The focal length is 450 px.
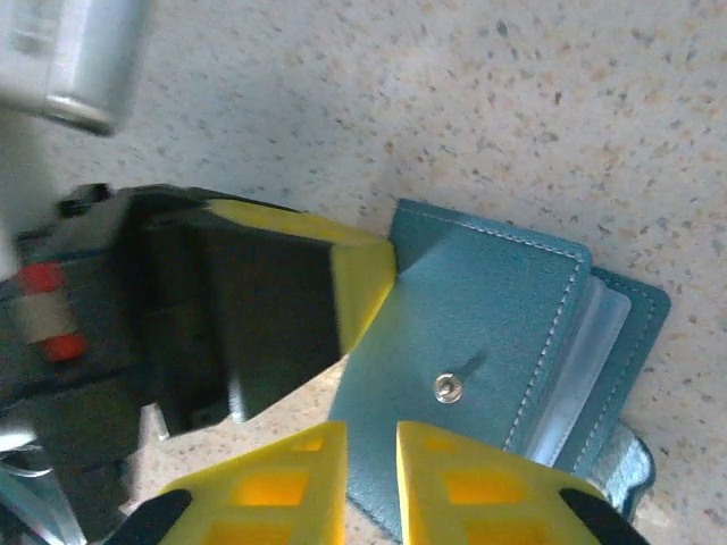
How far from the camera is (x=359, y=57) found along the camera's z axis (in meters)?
0.163

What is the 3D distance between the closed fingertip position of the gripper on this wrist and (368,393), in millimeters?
61

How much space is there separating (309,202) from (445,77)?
0.222ft

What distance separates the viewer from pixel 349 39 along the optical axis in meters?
0.164

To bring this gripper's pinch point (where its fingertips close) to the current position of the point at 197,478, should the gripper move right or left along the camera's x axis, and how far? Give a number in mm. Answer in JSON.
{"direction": "left", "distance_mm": 27}

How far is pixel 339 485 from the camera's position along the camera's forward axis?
0.236 ft

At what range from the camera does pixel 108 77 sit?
0.289 ft

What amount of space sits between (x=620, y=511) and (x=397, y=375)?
0.261ft

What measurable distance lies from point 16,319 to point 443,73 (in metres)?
0.138

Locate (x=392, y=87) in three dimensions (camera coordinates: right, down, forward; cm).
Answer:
(1.0, -6.8, 15.9)

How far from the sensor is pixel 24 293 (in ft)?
0.256

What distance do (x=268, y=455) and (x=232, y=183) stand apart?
0.143 meters

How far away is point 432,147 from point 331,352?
0.259 ft

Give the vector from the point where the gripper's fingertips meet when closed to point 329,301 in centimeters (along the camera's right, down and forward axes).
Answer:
(-1.1, -2.8, 3.2)

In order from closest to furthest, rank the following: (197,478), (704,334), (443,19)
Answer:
(197,478), (704,334), (443,19)

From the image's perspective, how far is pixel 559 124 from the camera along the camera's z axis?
0.137 metres

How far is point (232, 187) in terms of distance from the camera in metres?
0.191

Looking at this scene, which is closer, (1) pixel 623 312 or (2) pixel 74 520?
(2) pixel 74 520

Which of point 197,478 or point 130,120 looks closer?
point 197,478

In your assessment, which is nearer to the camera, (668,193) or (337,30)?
(668,193)

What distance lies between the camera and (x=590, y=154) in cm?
13.4

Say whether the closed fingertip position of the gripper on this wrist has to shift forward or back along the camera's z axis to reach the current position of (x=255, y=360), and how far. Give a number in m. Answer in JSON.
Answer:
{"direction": "forward", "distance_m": 0.028}

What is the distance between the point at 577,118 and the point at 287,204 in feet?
0.355

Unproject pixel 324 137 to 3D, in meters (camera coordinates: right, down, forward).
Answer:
(-0.016, -0.054, 0.171)

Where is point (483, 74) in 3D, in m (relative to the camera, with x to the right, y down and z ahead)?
(0.039, -0.067, 0.146)

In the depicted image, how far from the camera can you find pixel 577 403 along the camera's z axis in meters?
0.133

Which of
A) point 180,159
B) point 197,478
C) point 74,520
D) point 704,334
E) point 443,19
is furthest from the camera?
point 180,159
